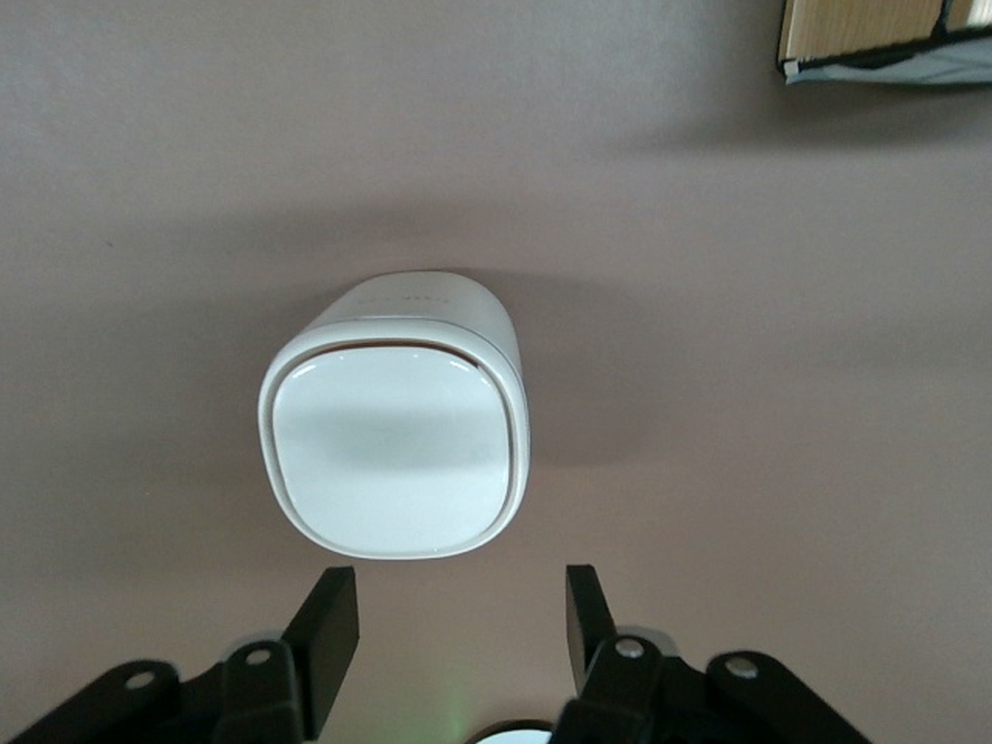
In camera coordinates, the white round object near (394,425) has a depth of 28.9 centimetres.
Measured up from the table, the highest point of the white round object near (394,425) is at 13.8 centimetres.
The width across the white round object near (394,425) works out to 13.0 centimetres.
